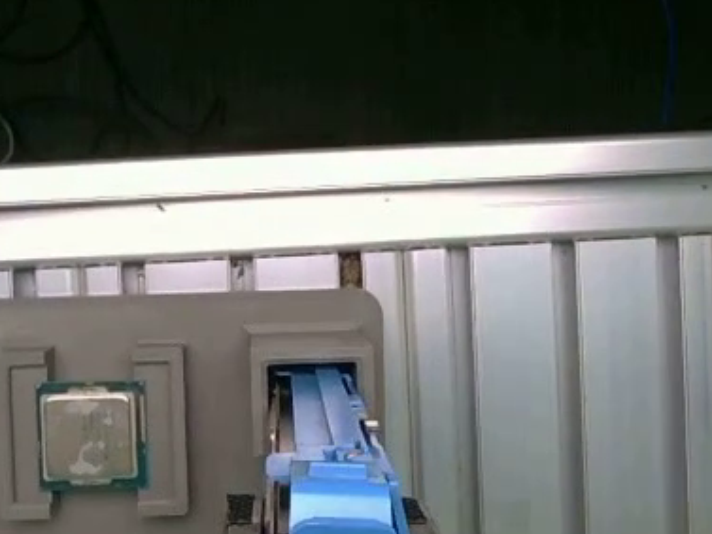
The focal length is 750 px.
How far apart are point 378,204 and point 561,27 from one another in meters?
0.964

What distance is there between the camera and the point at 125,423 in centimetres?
25.0

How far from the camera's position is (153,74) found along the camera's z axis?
1.062 metres

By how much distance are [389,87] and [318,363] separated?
3.008 ft

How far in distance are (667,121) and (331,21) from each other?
529 mm

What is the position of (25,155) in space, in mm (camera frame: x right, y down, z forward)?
(-484, -163, 1049)

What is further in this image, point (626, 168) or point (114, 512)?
point (626, 168)

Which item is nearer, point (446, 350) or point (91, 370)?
point (91, 370)

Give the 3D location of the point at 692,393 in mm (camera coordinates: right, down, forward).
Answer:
(127, 48, 296)

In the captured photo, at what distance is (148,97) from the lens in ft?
3.487

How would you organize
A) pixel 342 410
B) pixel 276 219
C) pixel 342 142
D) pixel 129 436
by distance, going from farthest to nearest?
pixel 342 142 → pixel 276 219 → pixel 129 436 → pixel 342 410

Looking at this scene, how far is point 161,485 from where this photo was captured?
0.256 meters

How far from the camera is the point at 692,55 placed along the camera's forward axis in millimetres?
1158

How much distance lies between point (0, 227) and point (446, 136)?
914 mm

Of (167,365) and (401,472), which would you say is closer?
(167,365)

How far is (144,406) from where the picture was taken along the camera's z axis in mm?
253

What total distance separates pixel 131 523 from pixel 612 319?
0.193m

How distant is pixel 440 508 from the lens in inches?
11.24

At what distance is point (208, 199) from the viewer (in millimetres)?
271

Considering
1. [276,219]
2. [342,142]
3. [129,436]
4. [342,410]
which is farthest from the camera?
[342,142]

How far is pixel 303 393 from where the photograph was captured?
0.211 m

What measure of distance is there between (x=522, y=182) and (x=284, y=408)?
12.9cm

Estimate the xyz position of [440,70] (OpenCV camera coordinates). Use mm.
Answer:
(124, -292, 1112)
